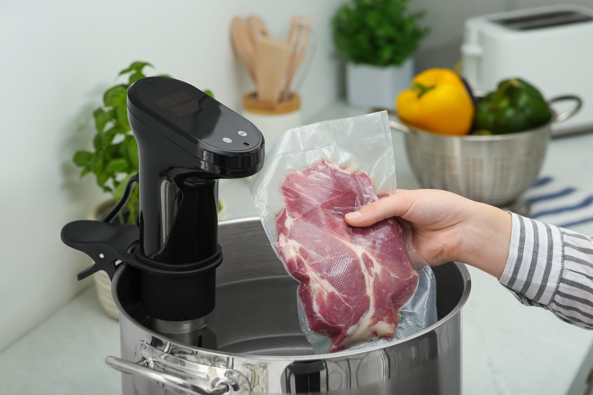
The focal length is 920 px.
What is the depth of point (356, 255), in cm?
90.9
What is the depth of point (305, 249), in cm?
90.7
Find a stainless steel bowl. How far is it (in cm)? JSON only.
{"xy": [483, 159], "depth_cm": 148.7}
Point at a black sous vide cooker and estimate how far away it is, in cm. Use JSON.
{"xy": [172, 202], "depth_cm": 87.7}
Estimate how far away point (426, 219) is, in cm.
100.4
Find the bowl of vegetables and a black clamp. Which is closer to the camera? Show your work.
Bowl of vegetables: pixel (476, 135), depth: about 152.5 cm
Black clamp: pixel (104, 238), depth: about 92.0 cm
Compare the depths: 92.0 < 152.5
Closer to the camera: black clamp
